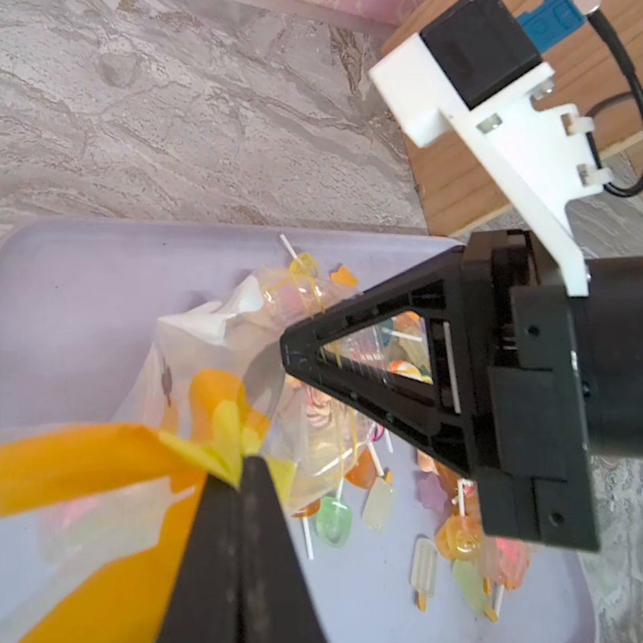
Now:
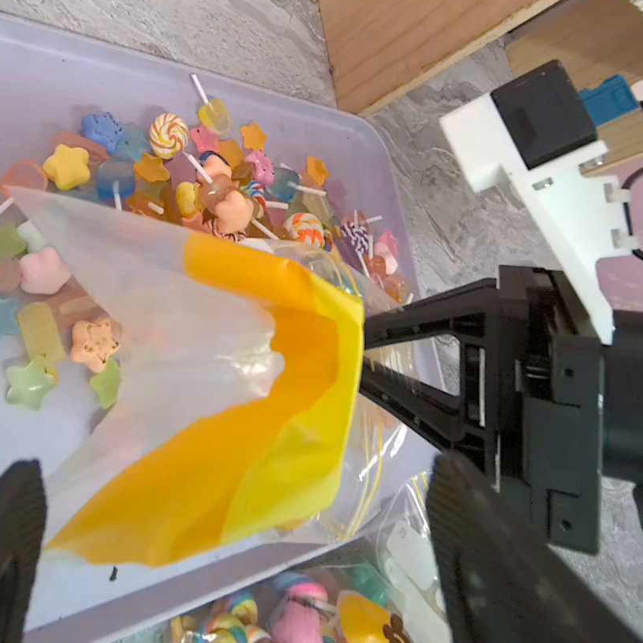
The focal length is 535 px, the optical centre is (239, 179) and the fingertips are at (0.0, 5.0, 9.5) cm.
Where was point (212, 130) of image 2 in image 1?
[301, 282]
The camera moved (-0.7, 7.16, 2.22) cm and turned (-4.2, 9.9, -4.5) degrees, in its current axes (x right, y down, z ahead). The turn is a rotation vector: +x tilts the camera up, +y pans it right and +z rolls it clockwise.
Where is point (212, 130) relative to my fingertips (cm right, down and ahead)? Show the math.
Same point in image 1: (301, 282)
Lens distortion: small, but non-square pixels can throw off triangulation
Estimated depth: about 35.0 cm
Right of the camera: about -1.8 cm
Down from the camera: about -3.0 cm
Offset = (right, down, depth) - fingertips = (-1.8, -3.0, 35.0) - (0.0, 5.0, 9.5) = (-1.8, -8.0, 25.5) cm
Between the fingers? no
